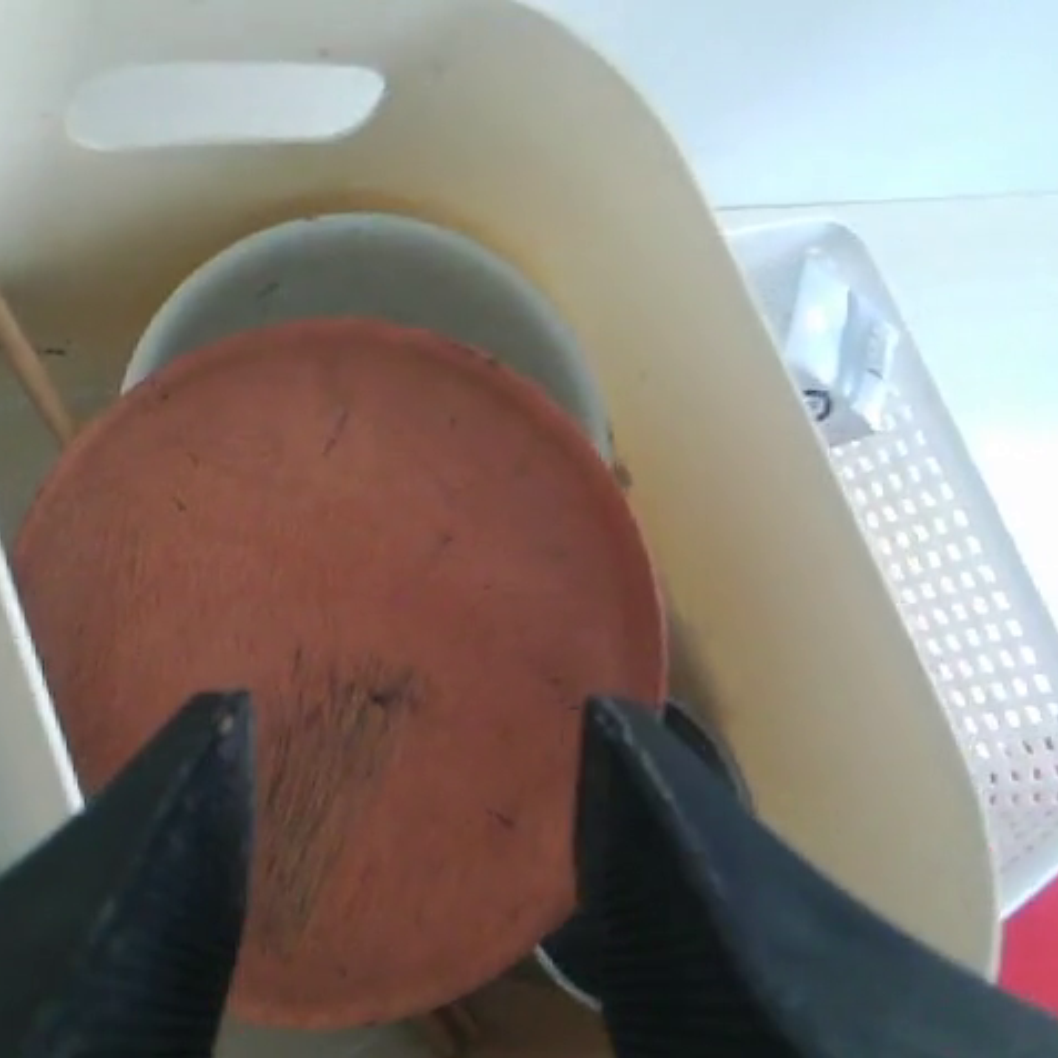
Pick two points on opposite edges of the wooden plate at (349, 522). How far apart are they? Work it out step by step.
True size ≈ 14.3 cm
Opposite edges: (173, 365), (547, 931)
Size in the image = √((547 − 173)² + (931 − 365)²) = 678 px
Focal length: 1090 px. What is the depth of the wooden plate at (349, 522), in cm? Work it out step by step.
Depth = focal length × true size ÷ size in the image = 1090 × 14.3 ÷ 678 = 23.0 cm
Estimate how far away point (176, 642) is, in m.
0.238
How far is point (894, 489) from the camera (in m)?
0.383
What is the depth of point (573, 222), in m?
0.281
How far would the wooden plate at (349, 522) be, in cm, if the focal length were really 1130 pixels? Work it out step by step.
Depth = focal length × true size ÷ size in the image = 1130 × 14.3 ÷ 678 = 23.8 cm
